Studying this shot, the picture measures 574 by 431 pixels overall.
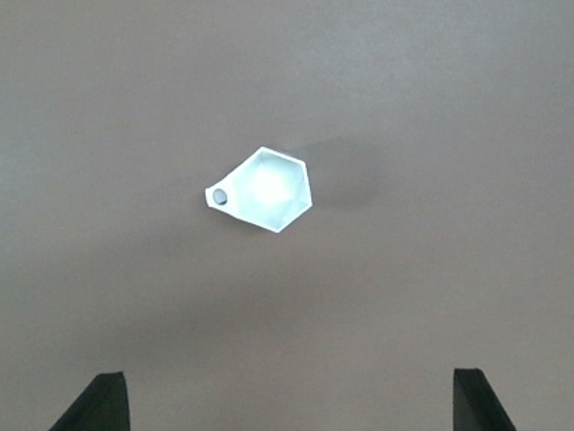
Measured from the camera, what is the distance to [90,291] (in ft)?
2.29

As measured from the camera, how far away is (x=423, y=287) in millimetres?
664

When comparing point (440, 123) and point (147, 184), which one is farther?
point (147, 184)

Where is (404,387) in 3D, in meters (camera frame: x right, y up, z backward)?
(0.147, -0.213, -0.691)

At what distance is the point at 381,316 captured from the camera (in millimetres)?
675

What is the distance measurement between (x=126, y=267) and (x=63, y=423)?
57.1 cm

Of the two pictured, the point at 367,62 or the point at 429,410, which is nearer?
the point at 367,62

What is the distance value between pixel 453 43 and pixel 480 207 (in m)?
0.19

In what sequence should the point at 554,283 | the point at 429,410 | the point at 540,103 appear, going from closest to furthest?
the point at 540,103, the point at 554,283, the point at 429,410

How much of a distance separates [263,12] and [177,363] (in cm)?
43.6

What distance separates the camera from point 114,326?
0.70 metres

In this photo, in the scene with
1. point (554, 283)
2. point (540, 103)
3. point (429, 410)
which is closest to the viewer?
point (540, 103)

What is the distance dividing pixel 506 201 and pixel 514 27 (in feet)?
0.66

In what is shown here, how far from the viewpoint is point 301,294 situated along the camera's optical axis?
0.68 m

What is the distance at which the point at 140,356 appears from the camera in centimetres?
70.8

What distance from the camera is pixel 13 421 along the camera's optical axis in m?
0.74

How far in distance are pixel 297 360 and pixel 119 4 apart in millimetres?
470

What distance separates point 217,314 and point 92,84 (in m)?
0.31

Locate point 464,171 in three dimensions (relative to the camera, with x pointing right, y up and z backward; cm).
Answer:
(20.9, 5.1, -63.3)

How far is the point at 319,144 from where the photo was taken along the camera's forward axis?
641 mm

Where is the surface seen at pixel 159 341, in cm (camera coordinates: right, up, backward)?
(-15.6, -15.4, -70.3)

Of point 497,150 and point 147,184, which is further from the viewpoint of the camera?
point 147,184

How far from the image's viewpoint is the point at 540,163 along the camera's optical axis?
62.4 cm
